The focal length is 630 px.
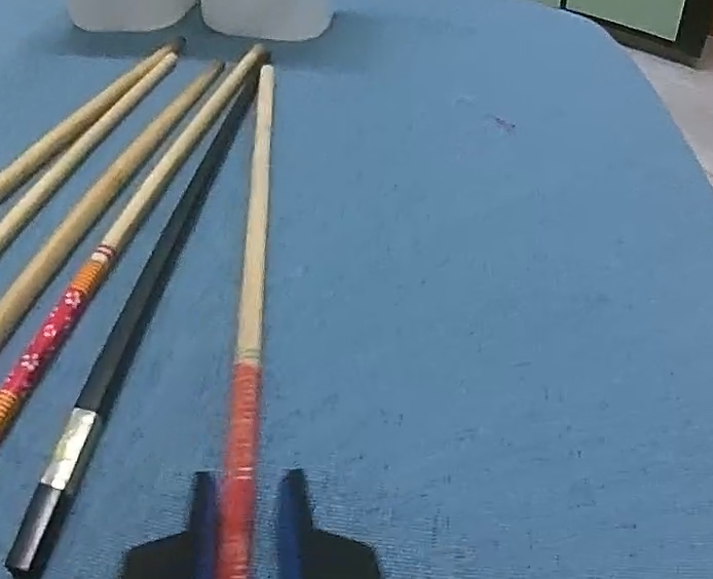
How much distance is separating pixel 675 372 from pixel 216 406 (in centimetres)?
12.7

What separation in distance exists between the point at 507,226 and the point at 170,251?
0.105 meters

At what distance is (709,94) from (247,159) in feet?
6.127

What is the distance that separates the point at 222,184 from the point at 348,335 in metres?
0.075

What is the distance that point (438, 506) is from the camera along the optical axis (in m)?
0.130

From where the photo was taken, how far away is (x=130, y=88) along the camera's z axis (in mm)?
246

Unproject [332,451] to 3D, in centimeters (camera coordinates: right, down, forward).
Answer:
(-0.5, 3.6, 13.7)

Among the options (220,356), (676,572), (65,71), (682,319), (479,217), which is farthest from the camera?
(65,71)

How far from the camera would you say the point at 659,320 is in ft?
0.583

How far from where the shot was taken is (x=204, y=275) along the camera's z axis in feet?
0.563

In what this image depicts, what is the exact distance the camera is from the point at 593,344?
0.168 m

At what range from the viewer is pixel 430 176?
0.216 meters

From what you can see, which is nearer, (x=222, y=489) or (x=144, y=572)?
(x=144, y=572)

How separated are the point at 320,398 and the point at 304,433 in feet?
0.034

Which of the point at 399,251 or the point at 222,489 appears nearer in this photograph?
the point at 222,489

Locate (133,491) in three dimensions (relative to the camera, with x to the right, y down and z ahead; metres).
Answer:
(-0.047, 0.043, 0.124)

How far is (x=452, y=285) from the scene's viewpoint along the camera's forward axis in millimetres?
178

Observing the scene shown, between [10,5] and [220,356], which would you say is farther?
[10,5]

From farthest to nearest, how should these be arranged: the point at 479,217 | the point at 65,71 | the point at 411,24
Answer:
the point at 411,24
the point at 65,71
the point at 479,217

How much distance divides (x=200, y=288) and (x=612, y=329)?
0.117 meters

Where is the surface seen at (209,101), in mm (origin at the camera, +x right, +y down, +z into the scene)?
(-55, -74, 234)

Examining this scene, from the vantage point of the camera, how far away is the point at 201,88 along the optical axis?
0.807ft

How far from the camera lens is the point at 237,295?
16.8cm
